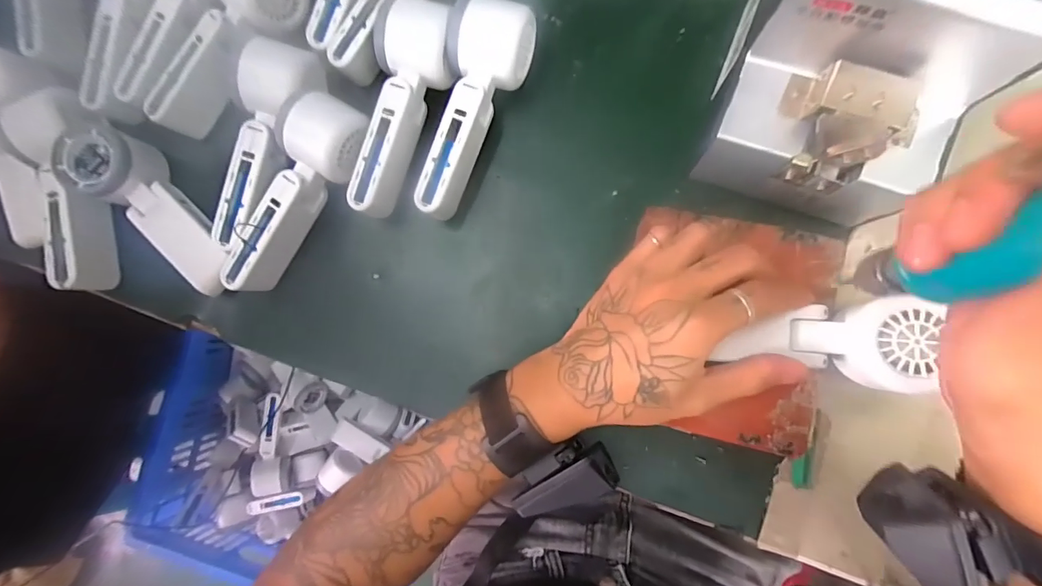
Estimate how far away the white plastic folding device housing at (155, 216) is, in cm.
36.4
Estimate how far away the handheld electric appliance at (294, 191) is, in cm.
34.8
